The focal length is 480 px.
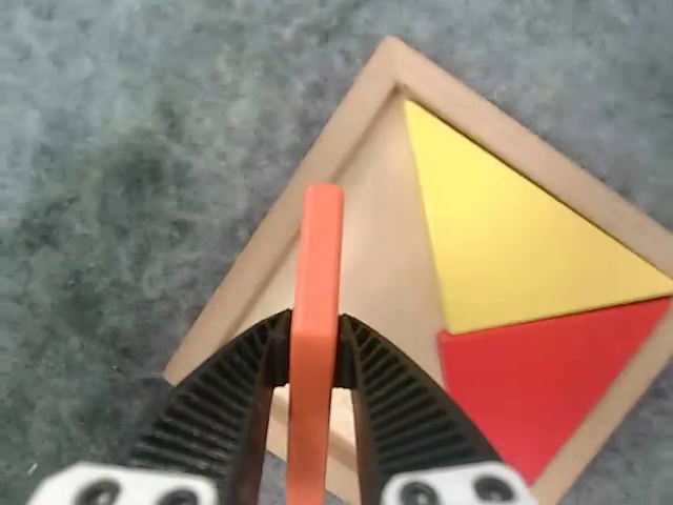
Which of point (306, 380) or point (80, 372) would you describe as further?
point (80, 372)

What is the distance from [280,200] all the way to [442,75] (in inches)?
2.36

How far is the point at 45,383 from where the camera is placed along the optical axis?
160 mm

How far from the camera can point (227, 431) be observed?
0.09 meters

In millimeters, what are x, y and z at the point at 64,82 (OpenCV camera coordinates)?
(-85, -52, 153)

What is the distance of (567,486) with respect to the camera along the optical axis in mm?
145

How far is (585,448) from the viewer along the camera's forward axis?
5.67 inches

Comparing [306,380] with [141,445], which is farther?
[306,380]

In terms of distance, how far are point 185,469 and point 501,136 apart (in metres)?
0.12

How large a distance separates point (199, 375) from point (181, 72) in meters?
0.10

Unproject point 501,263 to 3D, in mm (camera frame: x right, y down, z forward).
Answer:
(51, 5, 144)

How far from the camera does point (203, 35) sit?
14.9 centimetres

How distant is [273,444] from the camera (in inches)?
6.17

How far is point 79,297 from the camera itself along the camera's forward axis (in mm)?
157

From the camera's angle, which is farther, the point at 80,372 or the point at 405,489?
the point at 80,372

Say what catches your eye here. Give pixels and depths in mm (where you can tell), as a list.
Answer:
- yellow triangle (504,230): 142 mm
- tray (300,189)

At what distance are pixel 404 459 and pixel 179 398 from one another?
0.146 ft

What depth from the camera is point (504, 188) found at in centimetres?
14.0
